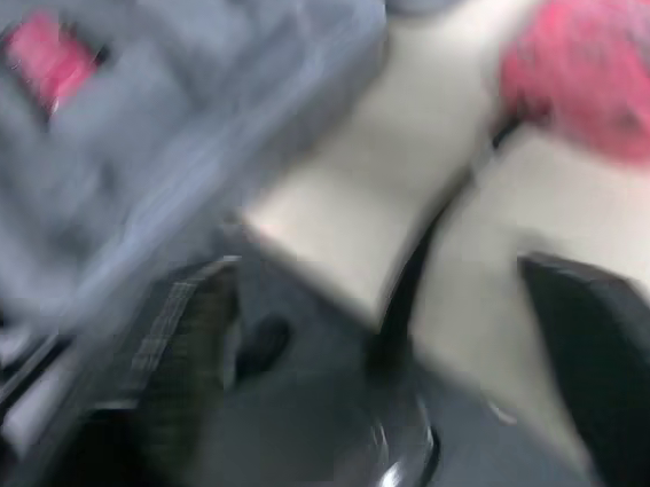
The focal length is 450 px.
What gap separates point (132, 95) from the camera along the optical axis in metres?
0.150

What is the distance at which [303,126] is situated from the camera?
0.128 meters

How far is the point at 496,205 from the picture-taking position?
118mm

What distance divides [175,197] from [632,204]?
0.383ft

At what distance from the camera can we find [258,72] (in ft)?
0.477

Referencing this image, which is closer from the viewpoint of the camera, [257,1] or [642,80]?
[642,80]

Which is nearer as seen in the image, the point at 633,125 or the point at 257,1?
the point at 633,125

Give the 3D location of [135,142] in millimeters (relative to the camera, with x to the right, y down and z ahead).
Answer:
(-59, -32, 142)

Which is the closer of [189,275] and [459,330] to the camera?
[189,275]

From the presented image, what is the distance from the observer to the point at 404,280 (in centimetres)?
11.4

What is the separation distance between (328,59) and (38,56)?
11.0 cm

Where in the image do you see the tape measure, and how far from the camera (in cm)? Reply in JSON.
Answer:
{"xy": [608, 72], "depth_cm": 12.1}

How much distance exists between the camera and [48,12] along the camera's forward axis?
0.190m

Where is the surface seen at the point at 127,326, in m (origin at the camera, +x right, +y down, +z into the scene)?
(-0.028, 0.012, 0.065)

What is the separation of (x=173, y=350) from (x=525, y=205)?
0.307 feet

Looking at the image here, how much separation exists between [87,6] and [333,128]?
0.424ft

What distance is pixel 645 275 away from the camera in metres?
0.104

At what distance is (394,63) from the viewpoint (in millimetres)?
145
